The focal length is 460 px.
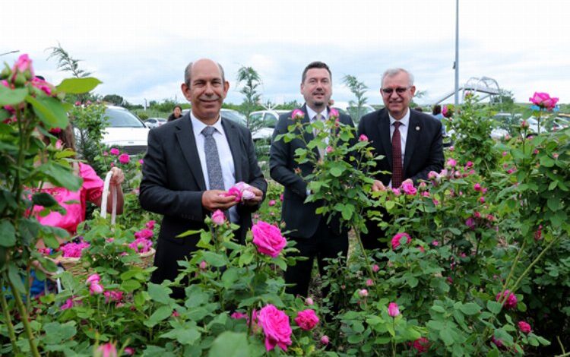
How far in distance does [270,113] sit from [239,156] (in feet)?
39.0

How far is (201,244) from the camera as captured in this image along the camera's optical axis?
143 centimetres

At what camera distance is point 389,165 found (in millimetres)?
3354

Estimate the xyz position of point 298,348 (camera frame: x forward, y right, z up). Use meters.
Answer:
(1.41, 0.04, -0.52)

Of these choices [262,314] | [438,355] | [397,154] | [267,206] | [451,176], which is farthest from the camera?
[267,206]

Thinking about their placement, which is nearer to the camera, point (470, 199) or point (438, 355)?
point (438, 355)

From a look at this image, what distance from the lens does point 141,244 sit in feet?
5.66

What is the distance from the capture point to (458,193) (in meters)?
2.30

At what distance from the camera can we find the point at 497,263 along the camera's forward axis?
2.58 metres

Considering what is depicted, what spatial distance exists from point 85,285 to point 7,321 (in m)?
0.42

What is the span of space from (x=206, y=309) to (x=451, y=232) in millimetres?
1501

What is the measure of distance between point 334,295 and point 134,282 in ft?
5.14

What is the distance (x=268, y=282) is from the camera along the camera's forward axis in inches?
55.8

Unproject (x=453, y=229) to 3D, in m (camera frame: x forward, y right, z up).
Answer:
(2.17, 0.80, -0.24)

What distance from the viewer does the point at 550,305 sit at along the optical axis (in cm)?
263

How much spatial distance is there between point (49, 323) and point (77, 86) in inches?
30.3

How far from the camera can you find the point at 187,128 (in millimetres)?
2566

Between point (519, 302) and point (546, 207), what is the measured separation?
68 centimetres

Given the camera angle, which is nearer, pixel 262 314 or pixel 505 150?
pixel 262 314

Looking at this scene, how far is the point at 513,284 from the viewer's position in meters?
2.49

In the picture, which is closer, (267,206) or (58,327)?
(58,327)

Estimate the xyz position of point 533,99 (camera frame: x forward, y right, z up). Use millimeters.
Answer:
(1915, 1044, 330)

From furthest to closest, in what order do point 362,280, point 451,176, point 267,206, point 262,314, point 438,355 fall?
point 267,206 > point 362,280 > point 451,176 > point 438,355 > point 262,314
